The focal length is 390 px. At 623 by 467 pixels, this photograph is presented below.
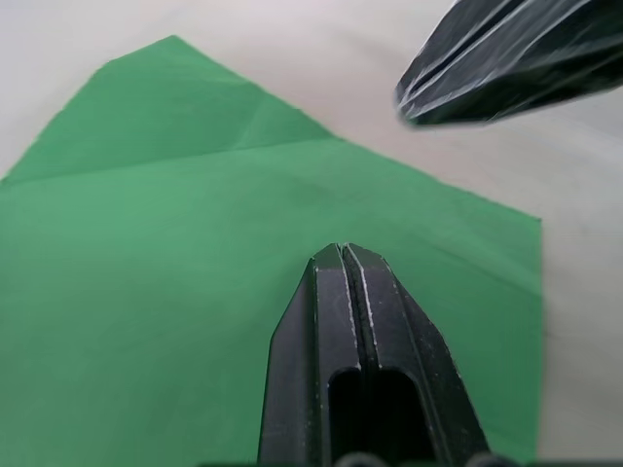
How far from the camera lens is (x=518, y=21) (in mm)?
68

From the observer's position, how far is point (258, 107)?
13.6cm

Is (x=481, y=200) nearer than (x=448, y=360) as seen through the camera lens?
No

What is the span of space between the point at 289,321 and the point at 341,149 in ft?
0.253

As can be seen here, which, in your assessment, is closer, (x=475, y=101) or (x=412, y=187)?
(x=475, y=101)

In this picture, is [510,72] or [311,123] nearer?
[510,72]

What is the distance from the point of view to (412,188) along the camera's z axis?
121 mm

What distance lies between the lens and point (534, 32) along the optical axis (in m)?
0.065

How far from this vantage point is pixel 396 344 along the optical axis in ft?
0.199

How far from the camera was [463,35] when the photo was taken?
72 millimetres

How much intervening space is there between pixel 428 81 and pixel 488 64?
11 mm

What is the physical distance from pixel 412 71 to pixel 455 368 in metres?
0.060

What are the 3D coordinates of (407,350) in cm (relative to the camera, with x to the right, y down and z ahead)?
(1.5, 1.9, 6.0)

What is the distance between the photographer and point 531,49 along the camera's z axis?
6.5cm

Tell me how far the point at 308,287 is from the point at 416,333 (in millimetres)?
21

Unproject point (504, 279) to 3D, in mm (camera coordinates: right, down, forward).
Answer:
(54, 13, 106)

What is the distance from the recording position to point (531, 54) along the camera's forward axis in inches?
2.57

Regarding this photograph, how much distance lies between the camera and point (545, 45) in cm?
6.4

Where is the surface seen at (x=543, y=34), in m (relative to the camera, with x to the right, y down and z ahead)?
(0.039, -0.034, 0.064)
